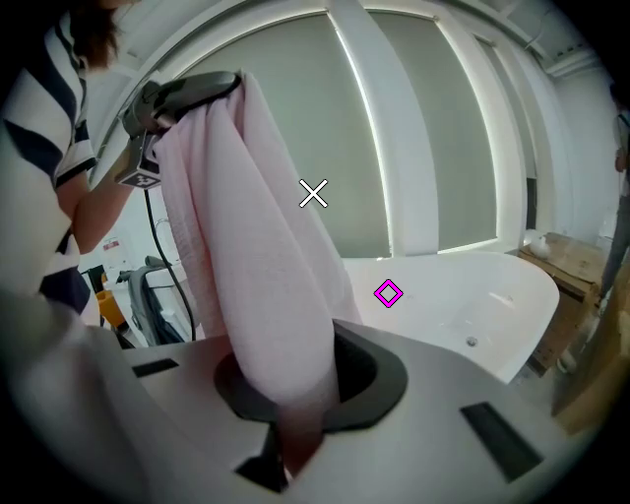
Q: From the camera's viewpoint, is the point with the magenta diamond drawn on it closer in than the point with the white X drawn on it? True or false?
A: True
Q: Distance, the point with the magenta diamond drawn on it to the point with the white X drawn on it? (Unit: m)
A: 0.681 metres
